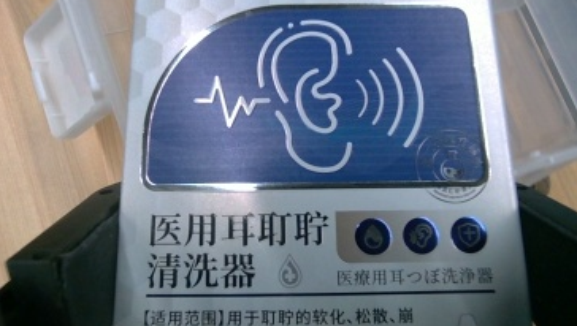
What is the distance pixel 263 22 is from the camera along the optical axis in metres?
0.076

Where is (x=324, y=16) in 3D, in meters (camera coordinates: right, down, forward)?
(0.008, -0.033, 0.077)

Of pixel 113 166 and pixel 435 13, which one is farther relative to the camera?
pixel 113 166

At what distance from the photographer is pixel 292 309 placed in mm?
67

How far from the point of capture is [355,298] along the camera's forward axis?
2.66 inches

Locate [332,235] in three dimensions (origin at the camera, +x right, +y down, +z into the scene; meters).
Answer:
(0.009, 0.014, 0.069)

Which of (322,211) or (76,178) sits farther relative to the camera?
(76,178)

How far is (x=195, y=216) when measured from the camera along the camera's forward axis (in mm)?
69

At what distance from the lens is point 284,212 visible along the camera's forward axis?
70 mm

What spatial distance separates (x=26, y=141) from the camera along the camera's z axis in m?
0.233

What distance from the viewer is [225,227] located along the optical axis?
0.226 feet

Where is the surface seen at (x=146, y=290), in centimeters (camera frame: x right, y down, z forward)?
(-2.8, 2.5, 6.7)

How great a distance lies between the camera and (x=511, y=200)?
72 millimetres

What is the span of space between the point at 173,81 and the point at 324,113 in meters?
0.033

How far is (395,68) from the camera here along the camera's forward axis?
7.5 cm

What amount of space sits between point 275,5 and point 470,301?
0.244 ft

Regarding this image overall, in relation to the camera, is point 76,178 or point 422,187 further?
point 76,178

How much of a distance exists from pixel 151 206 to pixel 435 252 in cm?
5.8

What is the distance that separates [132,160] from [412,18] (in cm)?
6.9

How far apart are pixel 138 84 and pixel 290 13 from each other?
37 mm

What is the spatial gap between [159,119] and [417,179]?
0.055 metres
